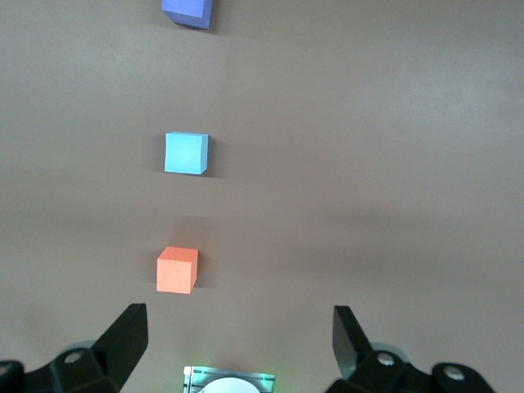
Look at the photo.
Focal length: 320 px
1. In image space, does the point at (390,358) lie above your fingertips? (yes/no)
no
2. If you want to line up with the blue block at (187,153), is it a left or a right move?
left
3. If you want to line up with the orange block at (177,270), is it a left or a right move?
left
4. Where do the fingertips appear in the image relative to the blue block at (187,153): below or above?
below
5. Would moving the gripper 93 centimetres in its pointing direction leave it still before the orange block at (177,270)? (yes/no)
no
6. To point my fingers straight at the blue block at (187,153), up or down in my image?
up
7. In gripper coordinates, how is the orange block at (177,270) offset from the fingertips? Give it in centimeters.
left by 13.9 centimetres; down by 11.4 centimetres; forward by 38.5 centimetres
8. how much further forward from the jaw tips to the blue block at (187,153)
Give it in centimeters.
35.5 centimetres
